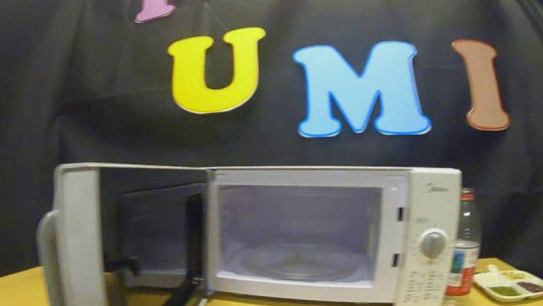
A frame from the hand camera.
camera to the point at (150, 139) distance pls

Estimated at 36.7 inches.

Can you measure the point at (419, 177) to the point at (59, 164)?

Straight line: 43.0 inches.

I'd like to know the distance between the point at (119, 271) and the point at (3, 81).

It's about 38.8 inches.

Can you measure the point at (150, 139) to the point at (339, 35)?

About 26.0 inches apart.

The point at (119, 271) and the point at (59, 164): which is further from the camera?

Looks like the point at (59, 164).

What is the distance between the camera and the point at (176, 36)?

Close to 38.5 inches.

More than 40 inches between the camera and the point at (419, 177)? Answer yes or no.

No

